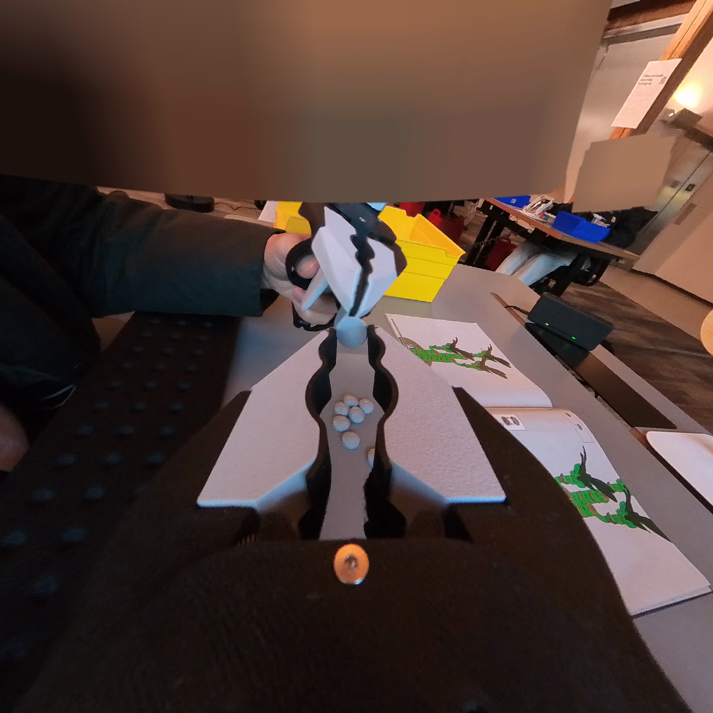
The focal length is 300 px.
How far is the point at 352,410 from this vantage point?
285 millimetres

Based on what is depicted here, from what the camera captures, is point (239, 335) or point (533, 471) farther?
point (239, 335)

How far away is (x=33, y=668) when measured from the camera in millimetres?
118

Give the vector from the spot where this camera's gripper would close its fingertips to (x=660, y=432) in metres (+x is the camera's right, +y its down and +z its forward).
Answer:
(0.412, 0.116, 0.251)

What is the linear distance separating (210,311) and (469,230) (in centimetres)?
520.8

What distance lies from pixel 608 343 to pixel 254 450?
2.874m

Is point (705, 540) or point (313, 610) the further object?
point (705, 540)

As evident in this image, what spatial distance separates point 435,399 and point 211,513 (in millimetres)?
64

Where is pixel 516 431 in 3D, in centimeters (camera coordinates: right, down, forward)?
(16.4, 7.7, 30.8)

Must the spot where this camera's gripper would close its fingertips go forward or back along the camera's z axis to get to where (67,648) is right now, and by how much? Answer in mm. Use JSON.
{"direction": "back", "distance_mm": 109}

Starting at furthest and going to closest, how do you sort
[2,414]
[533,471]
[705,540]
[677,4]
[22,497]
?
[677,4], [705,540], [2,414], [22,497], [533,471]

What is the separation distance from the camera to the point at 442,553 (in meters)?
0.052

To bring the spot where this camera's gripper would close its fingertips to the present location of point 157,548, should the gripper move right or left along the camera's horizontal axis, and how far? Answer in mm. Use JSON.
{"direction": "left", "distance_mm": 36}

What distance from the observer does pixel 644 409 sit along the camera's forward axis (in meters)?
0.450

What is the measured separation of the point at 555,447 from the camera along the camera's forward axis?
31.2 cm

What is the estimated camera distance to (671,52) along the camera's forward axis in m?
2.331

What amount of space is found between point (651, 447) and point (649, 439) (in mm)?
11

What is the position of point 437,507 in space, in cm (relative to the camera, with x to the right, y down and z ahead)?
(1.7, 3.2, 6.4)

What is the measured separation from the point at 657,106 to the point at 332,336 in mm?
3983

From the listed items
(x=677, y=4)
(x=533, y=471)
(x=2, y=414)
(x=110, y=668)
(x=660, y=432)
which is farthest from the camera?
(x=677, y=4)

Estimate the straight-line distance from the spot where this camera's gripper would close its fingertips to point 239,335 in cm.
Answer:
22.8

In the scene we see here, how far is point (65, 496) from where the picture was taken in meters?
0.164

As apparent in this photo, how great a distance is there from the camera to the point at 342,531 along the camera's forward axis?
0.207 meters

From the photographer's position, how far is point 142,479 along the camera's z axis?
180 millimetres

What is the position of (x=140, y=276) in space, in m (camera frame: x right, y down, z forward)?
(-0.208, -0.077, 0.288)

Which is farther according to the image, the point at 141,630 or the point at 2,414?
the point at 2,414

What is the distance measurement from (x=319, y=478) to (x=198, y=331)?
10.72 inches
